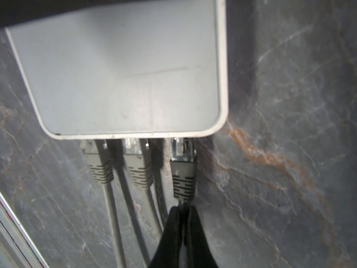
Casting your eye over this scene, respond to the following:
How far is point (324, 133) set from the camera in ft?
0.225

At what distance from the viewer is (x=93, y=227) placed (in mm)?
145

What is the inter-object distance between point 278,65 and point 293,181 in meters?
0.057

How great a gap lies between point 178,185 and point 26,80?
95mm

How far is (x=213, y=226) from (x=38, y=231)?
20.3 centimetres

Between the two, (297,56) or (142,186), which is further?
(142,186)

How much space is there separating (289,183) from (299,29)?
69 mm

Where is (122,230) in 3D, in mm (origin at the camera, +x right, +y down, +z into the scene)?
(-48, 78, 134)

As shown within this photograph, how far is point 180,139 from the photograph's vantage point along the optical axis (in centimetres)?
7.4

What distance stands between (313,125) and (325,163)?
0.066 feet

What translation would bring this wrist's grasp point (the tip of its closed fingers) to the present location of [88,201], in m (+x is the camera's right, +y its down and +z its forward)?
(-0.079, 0.007, 0.039)

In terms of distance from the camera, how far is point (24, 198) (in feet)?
0.540

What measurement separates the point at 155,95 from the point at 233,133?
0.045m

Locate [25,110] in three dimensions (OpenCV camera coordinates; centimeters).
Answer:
(-12.2, -1.8, 12.2)

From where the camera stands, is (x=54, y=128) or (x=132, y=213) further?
(x=132, y=213)

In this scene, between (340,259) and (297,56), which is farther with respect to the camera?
(340,259)

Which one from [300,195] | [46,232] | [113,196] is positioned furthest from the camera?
[46,232]

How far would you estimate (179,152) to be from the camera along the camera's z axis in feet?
0.255

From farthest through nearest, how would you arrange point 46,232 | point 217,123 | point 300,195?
point 46,232
point 300,195
point 217,123

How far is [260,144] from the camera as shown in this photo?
0.257ft

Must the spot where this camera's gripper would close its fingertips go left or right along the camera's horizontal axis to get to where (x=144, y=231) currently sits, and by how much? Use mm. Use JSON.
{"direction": "left", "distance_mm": 28}

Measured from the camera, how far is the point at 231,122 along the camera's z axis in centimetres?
7.9

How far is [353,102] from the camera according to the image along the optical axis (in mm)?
62

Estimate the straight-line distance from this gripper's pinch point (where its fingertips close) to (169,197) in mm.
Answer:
15

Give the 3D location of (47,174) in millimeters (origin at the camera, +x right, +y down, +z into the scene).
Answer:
(-118, 33, 140)

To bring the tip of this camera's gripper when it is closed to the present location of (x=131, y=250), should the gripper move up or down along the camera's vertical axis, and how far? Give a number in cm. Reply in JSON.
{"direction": "down", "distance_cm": 5.0}

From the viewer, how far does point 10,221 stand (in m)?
0.200
